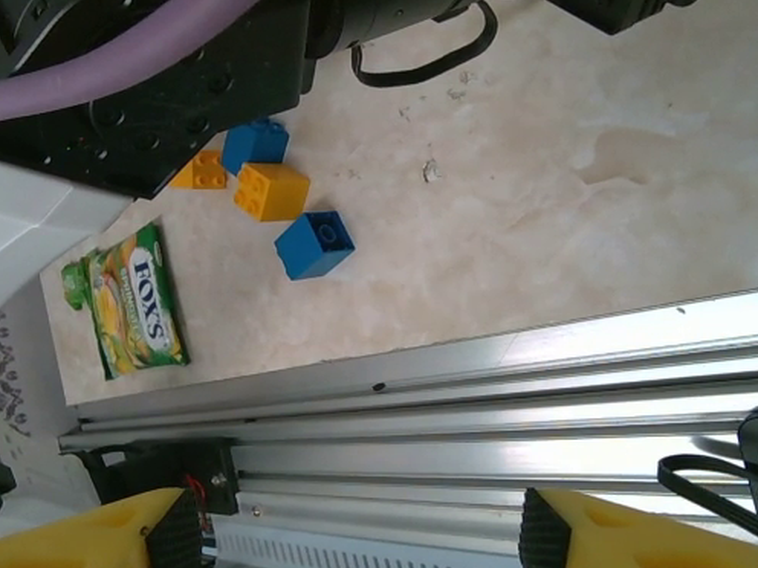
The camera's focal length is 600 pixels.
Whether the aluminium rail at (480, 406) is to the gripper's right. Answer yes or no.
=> yes
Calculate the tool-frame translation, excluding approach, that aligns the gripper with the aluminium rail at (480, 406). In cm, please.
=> 7.5 to the right, then 15.0 down
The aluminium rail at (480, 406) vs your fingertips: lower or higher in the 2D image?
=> higher
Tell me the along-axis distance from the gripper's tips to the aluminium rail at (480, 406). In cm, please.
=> 22.9
